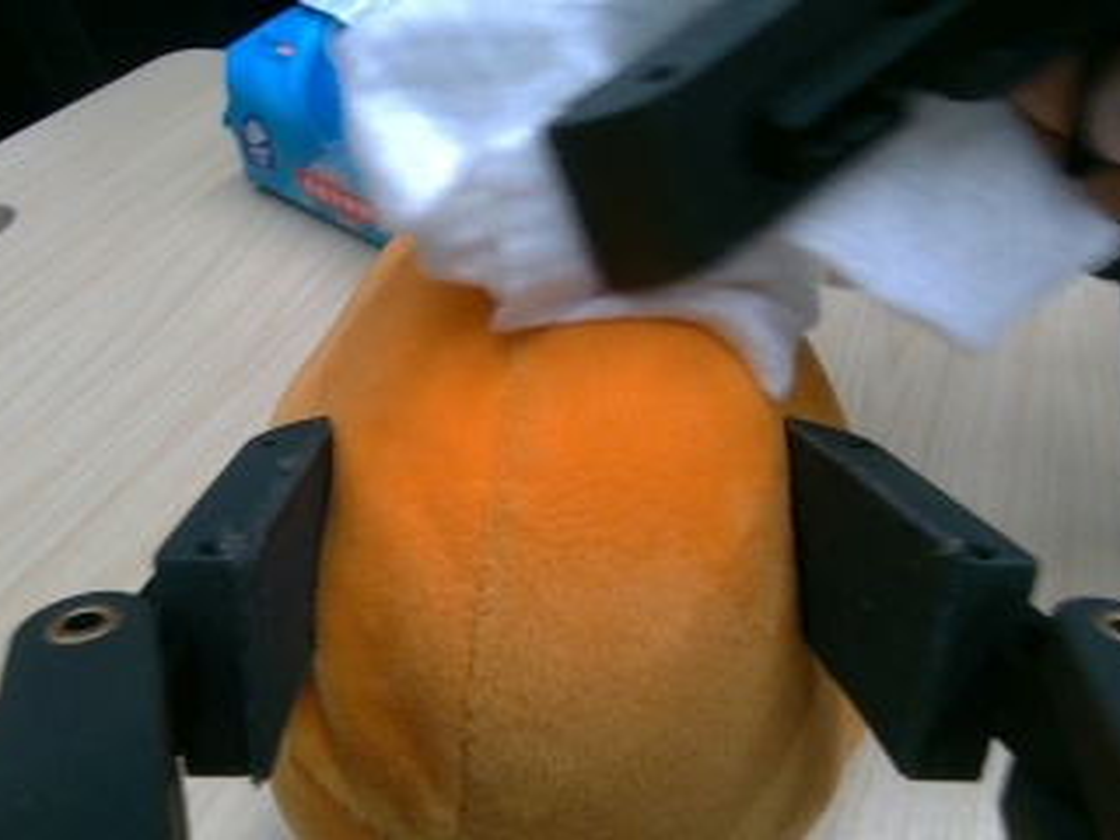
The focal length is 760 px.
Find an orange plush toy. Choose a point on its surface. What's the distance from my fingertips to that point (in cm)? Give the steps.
Where the fingertips would meet: pixel (555, 464), depth ≈ 11.2 cm
Orange plush toy: pixel (572, 687), depth ≈ 7.4 cm
Forward = object depth - fingertip depth = 7.4 - 11.2 = -3.8 cm
Right of the fingertips ≈ -0.2 cm
Down from the fingertips ≈ 2.0 cm
Distance = √(forward² + right² + down²) = √((-3.8)² + (-0.2)² + 2.0²) = 4.3 cm
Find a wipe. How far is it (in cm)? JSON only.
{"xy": [953, 225], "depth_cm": 9.0}
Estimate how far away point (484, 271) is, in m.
0.092
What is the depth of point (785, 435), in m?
0.091
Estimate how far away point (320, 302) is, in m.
0.314
